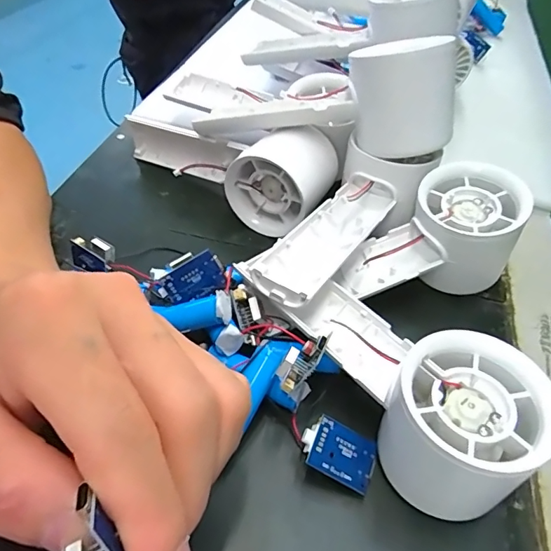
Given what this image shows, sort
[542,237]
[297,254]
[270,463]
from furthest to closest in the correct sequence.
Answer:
1. [542,237]
2. [297,254]
3. [270,463]

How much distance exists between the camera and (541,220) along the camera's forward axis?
333 mm

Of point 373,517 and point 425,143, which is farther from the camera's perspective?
point 425,143

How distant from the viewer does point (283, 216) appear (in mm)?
298

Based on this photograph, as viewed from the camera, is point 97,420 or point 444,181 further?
point 444,181

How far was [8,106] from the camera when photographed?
30.4cm

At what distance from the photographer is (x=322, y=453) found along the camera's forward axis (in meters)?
0.193

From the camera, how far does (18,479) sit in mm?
109

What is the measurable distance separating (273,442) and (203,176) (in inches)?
7.78

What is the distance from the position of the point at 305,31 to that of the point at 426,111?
0.171 metres

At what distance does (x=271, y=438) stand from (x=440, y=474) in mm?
73

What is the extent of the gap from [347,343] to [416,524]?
0.080m

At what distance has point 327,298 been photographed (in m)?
0.242

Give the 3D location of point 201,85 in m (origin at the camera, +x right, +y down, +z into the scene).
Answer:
(-0.060, -0.154, 0.374)

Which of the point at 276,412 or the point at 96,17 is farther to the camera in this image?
the point at 96,17

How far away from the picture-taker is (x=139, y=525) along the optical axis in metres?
0.108

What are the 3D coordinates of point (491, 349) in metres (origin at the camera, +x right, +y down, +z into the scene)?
(0.087, 0.030, 0.188)

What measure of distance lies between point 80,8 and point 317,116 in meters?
2.233

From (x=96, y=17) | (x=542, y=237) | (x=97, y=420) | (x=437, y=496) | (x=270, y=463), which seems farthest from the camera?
(x=96, y=17)

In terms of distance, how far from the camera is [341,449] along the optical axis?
19.7 centimetres

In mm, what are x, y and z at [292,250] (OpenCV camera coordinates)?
(9, -13, 246)

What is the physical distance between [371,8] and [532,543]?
312 millimetres

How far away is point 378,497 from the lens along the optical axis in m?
0.197
